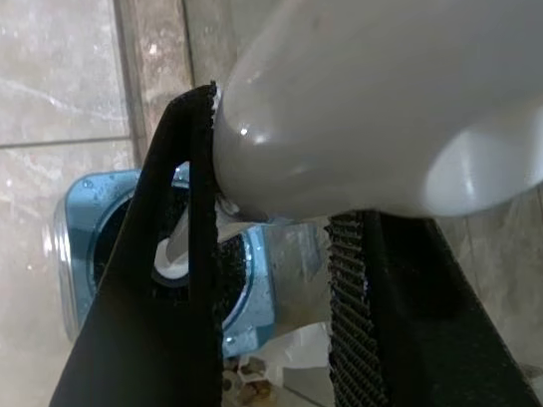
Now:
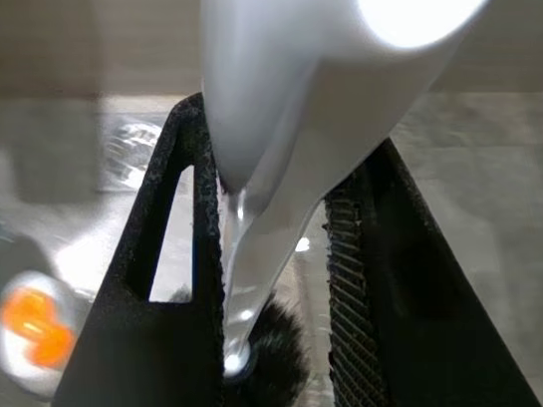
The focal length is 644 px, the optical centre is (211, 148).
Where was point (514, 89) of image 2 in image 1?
out of view
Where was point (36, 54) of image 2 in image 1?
out of view
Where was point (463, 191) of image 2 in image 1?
out of view
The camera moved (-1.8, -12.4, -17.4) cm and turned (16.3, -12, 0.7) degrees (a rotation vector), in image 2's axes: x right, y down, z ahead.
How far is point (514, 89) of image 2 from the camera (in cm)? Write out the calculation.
Match in image 1: out of view, so can't triangulate
Depth by eye: about 80.6 cm
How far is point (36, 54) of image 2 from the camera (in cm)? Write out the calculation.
Match in image 1: out of view, so can't triangulate
Depth by eye: about 66.9 cm
